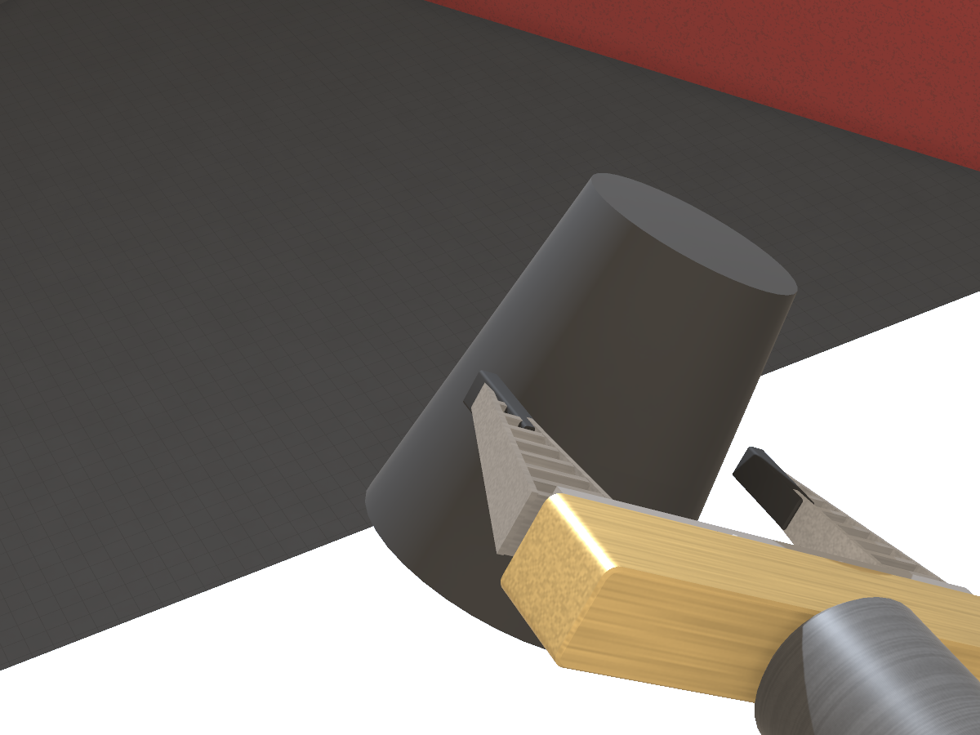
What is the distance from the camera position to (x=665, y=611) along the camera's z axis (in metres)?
0.417

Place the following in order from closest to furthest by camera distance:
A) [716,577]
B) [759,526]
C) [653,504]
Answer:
[716,577] < [653,504] < [759,526]

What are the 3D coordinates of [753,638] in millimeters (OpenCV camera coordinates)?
(55, 57, 432)

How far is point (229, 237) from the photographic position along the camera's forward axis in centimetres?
268.2

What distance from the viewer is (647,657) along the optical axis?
42.2cm

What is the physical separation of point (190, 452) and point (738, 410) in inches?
73.16

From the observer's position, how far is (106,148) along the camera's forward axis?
2889mm

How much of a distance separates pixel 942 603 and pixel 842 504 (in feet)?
1.456

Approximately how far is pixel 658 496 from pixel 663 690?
347mm

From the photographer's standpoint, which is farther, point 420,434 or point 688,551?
point 420,434

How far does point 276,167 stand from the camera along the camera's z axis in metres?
2.815

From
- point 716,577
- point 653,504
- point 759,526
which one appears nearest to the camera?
point 716,577

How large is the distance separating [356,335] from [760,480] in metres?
1.962

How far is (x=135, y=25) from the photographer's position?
318.5 centimetres

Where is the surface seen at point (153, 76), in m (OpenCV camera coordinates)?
(-0.498, -0.430, 3.049)

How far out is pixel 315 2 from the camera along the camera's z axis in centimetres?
320.7

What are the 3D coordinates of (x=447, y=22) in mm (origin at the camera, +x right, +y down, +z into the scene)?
(-65, -522, 3122)

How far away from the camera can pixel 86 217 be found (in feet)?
9.008

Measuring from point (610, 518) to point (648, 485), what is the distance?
0.080m

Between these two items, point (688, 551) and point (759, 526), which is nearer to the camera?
point (688, 551)

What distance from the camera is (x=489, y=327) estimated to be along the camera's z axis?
0.524m

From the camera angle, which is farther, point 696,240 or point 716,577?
point 696,240

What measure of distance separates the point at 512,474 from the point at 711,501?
1.620ft
